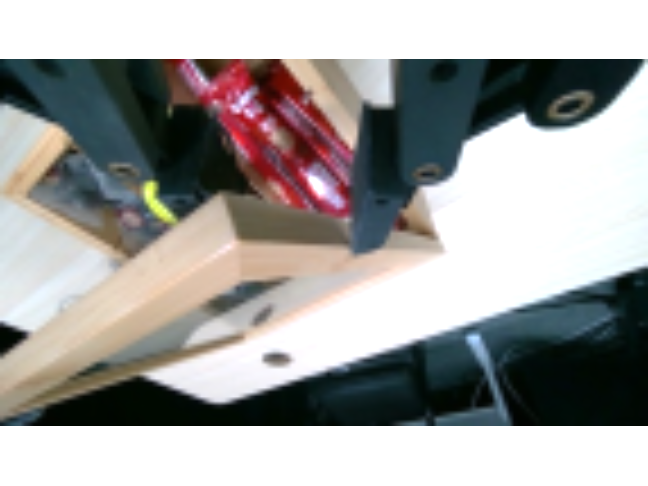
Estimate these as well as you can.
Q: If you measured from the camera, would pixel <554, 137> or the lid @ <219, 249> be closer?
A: The lid @ <219, 249>.
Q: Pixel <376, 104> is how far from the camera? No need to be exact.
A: Its depth is about 262mm.
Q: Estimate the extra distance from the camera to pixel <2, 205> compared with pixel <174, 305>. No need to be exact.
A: Approximately 236mm.
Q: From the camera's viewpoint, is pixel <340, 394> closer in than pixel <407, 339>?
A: No.
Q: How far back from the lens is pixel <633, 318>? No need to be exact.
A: Its depth is about 1348mm.
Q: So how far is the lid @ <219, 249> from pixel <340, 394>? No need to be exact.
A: Around 1229mm, point to point.
